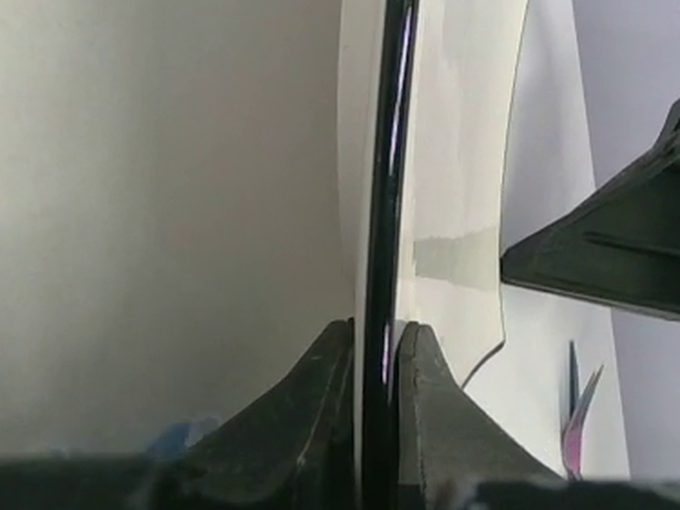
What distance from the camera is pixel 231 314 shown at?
0.142 m

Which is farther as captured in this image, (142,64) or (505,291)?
(505,291)

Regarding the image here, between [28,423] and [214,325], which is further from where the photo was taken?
[214,325]

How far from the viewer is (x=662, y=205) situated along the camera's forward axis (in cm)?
26.8

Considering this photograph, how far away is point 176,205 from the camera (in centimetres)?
13.3

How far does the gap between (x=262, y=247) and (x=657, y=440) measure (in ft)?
1.930

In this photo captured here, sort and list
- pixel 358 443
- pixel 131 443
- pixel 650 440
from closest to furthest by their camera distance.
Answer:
pixel 358 443
pixel 131 443
pixel 650 440

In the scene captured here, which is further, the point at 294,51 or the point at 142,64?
the point at 294,51

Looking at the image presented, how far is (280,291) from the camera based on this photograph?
157mm

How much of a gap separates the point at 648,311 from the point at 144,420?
218 mm

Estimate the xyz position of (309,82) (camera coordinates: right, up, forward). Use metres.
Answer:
(-0.007, 0.043, 0.178)

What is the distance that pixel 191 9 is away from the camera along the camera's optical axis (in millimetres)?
143

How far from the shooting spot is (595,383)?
445 millimetres

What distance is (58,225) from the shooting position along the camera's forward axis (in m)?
0.112

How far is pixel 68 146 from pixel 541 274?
20.2cm

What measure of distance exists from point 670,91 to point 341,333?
0.460m

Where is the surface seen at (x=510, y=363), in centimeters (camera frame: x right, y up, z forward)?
(7.7, -4.9, 31.4)

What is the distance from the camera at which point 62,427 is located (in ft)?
0.355

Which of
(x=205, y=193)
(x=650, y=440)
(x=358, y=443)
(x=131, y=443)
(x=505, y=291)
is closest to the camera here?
(x=358, y=443)

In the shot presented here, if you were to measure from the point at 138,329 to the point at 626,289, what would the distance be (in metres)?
0.207

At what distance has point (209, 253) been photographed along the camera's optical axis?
139 millimetres

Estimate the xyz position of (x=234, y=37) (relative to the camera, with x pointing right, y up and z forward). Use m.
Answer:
(-0.022, 0.046, 0.153)
